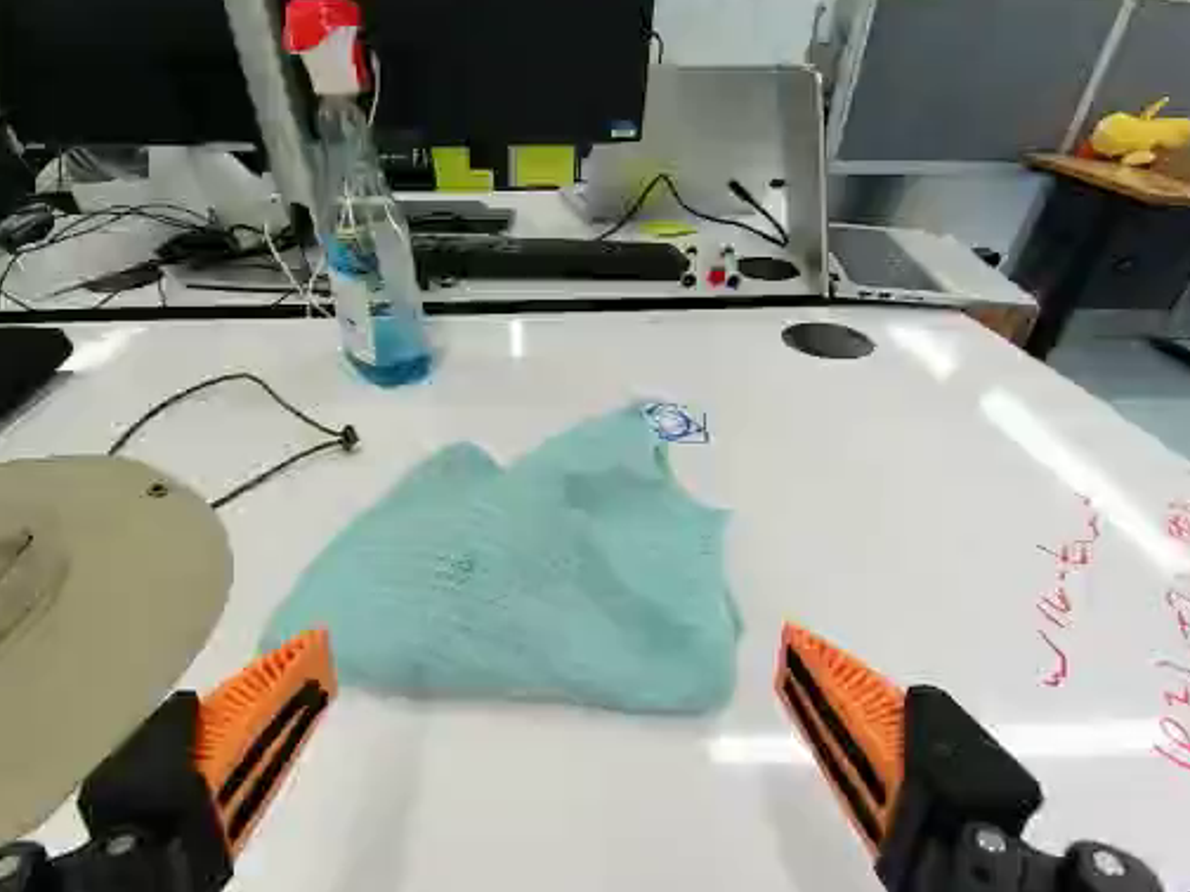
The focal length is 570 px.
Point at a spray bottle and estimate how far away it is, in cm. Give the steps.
Pixel: (367, 244)
Edge pixels: (316, 198), (385, 183)
Size in the image = √((385 - 316)² + (198 - 183)²) = 71 px
Actual size ≈ 5.3 cm
Distance = focal length · actual size / size in the image = 570 · 5.3 / 71 = 42.5 cm
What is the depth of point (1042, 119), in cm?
195.1
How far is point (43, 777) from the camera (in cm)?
21.2
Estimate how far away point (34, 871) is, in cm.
10.1
